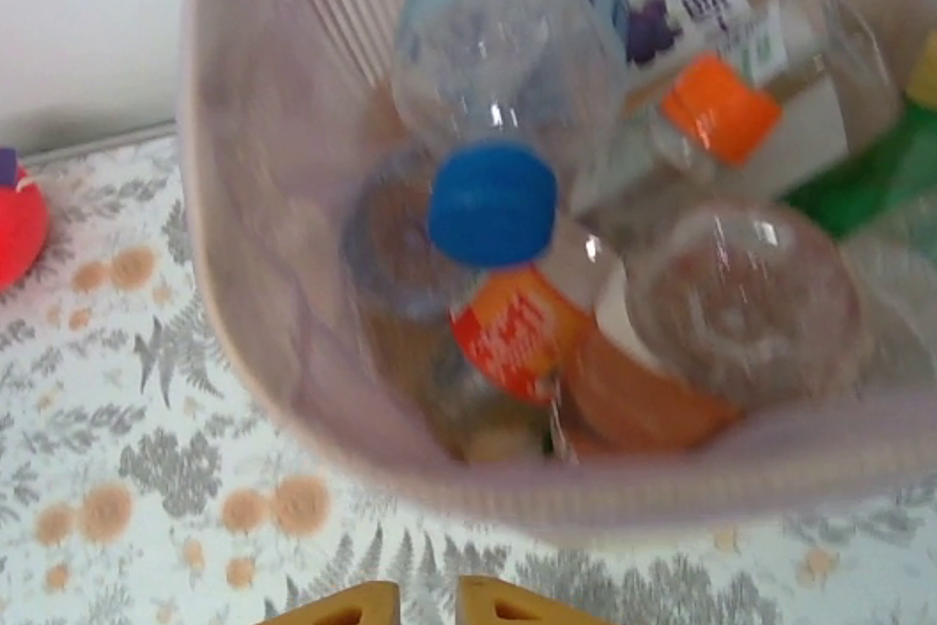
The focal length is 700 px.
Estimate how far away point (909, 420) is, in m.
0.116
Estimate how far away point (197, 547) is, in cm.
46.0
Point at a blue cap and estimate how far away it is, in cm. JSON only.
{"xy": [493, 202], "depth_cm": 16.1}
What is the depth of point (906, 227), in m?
0.172
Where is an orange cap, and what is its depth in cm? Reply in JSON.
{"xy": [718, 105], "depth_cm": 19.0}
